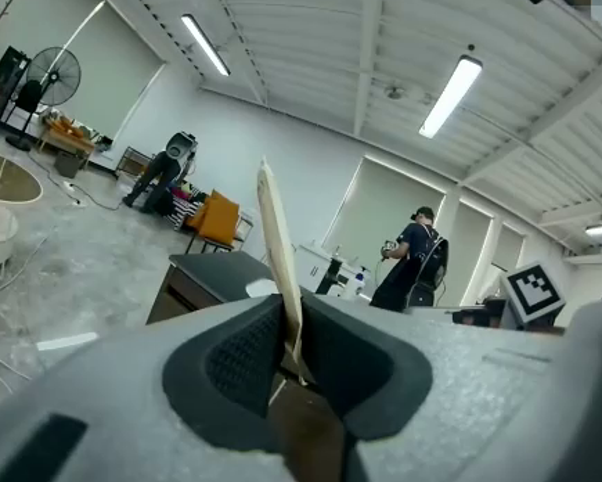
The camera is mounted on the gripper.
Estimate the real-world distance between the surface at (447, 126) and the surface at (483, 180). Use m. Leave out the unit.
1.429
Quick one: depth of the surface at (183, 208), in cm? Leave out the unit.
305.4
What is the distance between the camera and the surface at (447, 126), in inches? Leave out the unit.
84.8
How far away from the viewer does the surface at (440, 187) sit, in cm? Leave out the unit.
322.6
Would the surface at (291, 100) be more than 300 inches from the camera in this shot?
nope
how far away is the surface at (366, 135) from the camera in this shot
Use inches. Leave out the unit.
123.4
